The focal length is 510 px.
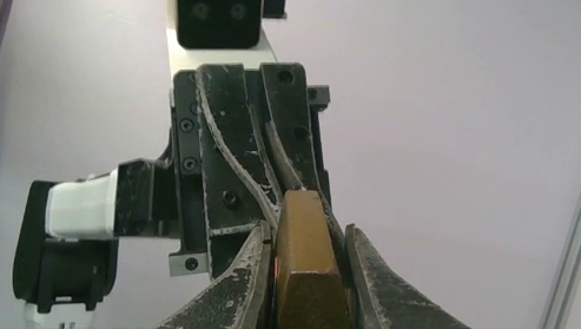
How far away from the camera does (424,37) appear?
82.3cm

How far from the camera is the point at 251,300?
91 mm

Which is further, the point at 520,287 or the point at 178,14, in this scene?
the point at 520,287

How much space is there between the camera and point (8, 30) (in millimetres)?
744

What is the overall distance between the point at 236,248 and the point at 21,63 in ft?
2.25

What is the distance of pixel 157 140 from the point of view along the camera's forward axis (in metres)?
0.79

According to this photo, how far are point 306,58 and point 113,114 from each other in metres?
0.31

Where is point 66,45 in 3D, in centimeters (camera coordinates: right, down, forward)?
(-32.1, -17.1, 75.5)

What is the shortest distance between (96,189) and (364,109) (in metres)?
0.51

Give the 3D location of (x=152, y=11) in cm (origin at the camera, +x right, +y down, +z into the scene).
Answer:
(-20.0, -22.3, 76.2)

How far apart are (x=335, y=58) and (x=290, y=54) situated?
7.1cm

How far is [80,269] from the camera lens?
0.54 m

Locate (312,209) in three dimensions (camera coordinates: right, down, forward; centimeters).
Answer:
(0.5, 1.0, 11.8)

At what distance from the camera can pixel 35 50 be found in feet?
2.46

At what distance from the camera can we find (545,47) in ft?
2.78

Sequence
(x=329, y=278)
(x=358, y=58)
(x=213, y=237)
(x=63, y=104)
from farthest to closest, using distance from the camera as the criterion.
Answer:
(x=358, y=58) → (x=63, y=104) → (x=213, y=237) → (x=329, y=278)

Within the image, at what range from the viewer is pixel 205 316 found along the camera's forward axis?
79mm

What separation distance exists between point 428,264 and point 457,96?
296mm

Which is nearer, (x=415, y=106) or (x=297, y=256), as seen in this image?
(x=297, y=256)

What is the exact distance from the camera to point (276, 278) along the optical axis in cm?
10.7

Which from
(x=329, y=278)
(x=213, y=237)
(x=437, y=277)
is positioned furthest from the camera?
(x=437, y=277)

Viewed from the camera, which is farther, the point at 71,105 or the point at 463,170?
the point at 463,170

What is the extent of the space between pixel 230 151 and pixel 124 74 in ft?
2.04
